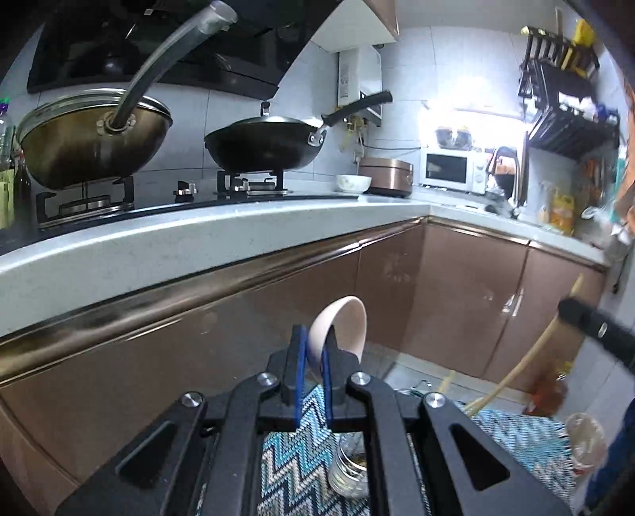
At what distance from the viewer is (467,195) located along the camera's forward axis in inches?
46.52

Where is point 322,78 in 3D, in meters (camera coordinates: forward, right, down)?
(1.010, 0.047, -1.004)

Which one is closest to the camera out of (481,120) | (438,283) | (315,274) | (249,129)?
(315,274)

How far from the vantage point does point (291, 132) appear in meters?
0.465

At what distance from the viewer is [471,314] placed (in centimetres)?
85.5

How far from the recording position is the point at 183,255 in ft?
0.579

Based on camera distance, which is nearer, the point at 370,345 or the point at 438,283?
the point at 370,345

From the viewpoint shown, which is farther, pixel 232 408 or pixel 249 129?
pixel 249 129

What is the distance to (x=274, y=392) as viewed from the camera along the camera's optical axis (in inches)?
2.95

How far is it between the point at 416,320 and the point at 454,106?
4.310ft

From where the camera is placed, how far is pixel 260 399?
70mm

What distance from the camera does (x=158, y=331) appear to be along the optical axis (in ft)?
0.573

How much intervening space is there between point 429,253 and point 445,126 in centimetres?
87.6

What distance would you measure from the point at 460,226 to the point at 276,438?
2.998 ft

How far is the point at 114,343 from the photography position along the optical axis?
0.140 meters

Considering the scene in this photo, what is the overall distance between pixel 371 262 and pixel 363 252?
5.6cm

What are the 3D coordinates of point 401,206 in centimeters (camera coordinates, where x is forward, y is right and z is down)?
(56.8, 21.8, -15.1)
